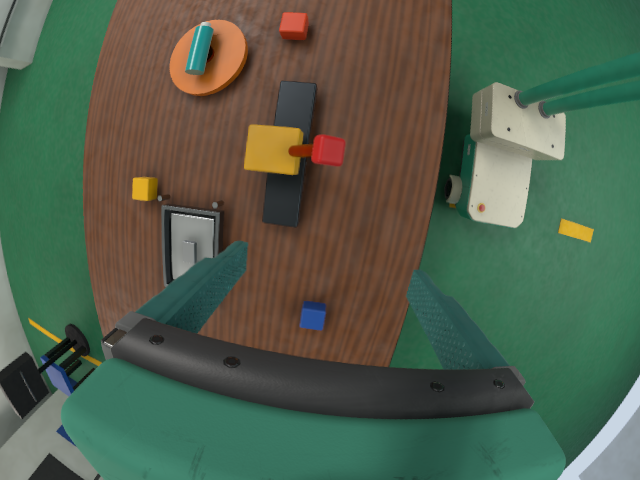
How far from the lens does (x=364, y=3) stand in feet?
1.384

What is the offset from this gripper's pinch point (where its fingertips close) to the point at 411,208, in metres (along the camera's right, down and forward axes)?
(0.178, -0.087, 0.323)

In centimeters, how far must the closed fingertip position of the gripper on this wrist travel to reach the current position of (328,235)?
34.8

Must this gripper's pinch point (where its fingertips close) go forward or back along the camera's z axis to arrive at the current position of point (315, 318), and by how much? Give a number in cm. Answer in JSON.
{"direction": "forward", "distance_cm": 35.2}

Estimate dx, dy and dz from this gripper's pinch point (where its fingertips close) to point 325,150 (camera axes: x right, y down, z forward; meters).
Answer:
(-0.001, -0.128, 0.101)

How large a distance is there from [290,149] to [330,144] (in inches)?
5.00

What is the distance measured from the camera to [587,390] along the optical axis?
1724 mm

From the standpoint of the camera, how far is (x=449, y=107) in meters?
1.218

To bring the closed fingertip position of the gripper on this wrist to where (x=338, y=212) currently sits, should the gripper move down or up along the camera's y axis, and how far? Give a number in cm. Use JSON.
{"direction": "up", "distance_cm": 7.8}

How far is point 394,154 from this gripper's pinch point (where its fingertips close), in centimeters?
38.1

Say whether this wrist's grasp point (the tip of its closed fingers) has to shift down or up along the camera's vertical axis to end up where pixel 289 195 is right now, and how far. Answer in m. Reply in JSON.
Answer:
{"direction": "up", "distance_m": 0.107}

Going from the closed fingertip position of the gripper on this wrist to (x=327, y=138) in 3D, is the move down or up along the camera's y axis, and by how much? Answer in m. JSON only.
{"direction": "up", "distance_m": 0.142}

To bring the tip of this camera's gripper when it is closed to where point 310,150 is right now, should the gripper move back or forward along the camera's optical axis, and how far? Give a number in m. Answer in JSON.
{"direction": "forward", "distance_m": 0.140}

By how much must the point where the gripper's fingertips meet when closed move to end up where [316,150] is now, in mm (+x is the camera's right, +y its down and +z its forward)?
(-11, -129, 104)

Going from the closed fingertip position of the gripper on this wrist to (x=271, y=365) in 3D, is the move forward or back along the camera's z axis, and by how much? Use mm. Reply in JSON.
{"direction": "back", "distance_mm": 139}

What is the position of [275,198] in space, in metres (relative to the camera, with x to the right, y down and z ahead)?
(-0.084, -0.078, 0.507)

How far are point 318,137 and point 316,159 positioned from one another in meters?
0.027

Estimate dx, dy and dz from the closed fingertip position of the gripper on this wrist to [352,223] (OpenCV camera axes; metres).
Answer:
(0.058, -0.057, 0.338)

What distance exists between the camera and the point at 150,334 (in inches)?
2.65
